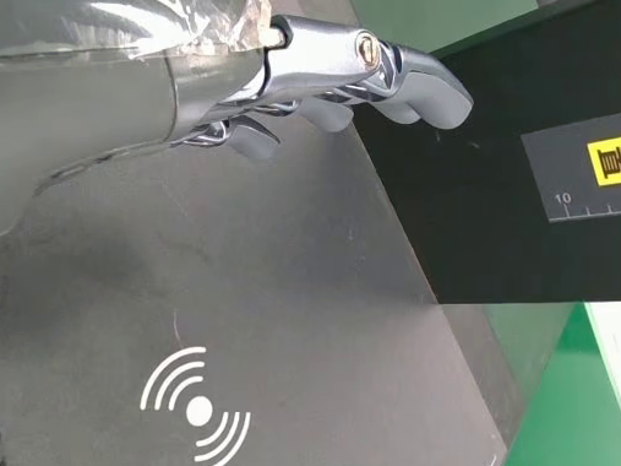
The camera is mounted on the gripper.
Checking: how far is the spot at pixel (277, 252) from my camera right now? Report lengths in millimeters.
263mm
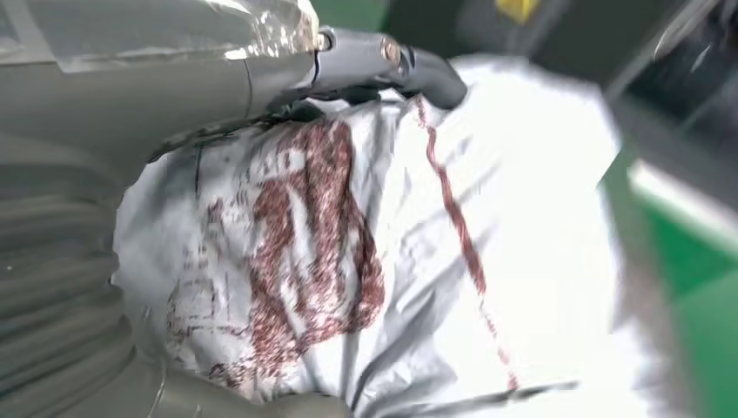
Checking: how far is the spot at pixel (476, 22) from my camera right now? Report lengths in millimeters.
232mm
